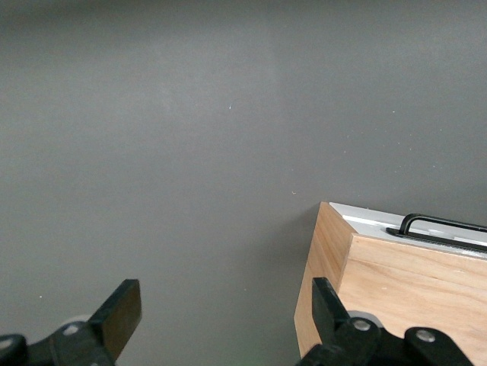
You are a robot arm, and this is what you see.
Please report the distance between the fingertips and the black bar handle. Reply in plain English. The distance from the fingertips to the black bar handle is 35 cm.
